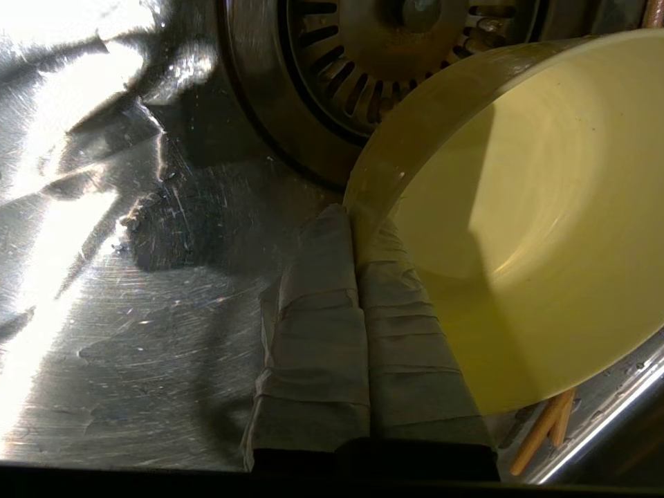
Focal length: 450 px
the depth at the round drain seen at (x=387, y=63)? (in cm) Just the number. 14.0
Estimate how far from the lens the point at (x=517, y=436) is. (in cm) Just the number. 26.2
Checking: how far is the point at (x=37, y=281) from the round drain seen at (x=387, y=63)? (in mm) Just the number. 131
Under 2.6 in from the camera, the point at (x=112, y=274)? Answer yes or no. No.
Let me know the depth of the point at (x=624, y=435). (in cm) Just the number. 27.1
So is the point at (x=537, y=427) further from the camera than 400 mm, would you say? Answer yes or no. No.
